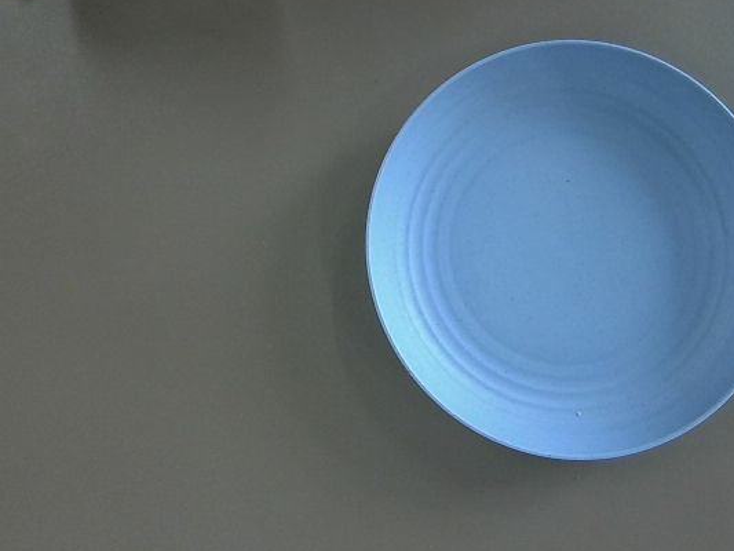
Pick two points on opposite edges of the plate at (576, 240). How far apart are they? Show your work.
True size ~ 22.8 cm
Edge pixels: (576, 40), (576, 458)
Apparent size = 458 - 40 = 418 px
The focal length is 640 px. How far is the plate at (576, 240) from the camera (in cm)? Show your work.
Depth = focal length * true size / apparent size = 640 * 22.8 / 418 = 34.9 cm
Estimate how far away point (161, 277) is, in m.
0.367
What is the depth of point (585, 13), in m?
0.389
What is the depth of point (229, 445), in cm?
35.5
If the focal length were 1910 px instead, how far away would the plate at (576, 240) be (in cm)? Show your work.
Depth = focal length * true size / apparent size = 1910 * 22.8 / 418 = 104.2 cm
